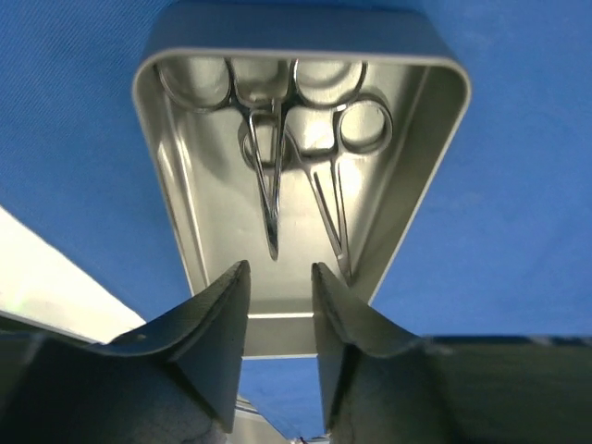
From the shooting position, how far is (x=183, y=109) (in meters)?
0.12

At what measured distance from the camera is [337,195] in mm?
163

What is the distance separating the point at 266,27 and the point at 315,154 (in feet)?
0.20

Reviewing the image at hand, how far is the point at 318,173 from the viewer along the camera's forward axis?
0.15 metres

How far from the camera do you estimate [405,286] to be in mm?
235

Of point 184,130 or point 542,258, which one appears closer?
point 184,130

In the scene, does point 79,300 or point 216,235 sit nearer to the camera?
point 216,235

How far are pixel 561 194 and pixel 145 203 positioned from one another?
0.20 meters

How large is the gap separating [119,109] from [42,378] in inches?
4.50

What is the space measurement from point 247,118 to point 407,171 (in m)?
0.06

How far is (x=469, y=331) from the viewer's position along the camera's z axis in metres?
0.30

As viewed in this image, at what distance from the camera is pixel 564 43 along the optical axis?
0.381 feet

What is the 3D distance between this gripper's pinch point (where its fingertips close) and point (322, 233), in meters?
0.04

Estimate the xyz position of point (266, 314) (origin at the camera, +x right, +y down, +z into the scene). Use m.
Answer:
(-0.019, 0.061, 0.251)

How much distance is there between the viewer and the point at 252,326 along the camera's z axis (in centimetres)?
24.9

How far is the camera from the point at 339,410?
0.06 metres

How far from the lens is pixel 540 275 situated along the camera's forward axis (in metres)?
0.24

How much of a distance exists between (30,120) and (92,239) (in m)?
0.07

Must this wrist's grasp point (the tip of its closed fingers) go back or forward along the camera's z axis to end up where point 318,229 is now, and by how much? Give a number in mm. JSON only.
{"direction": "forward", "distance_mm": 35}

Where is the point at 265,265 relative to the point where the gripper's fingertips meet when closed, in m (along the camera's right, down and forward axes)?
(-0.011, 0.005, 0.058)

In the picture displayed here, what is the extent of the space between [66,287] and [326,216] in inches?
6.44

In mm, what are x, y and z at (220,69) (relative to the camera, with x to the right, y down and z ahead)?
(-23, -50, 115)

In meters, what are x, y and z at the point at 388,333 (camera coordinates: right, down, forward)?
(0.020, 0.023, 0.077)

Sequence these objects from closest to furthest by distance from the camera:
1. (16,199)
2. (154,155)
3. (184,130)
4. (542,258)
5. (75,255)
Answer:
(154,155) < (184,130) < (16,199) < (75,255) < (542,258)

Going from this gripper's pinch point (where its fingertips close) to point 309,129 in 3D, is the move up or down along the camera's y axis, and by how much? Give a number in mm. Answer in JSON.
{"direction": "up", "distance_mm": 53}

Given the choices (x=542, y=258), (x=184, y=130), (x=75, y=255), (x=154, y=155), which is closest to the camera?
(x=154, y=155)

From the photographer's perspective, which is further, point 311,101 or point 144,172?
point 144,172
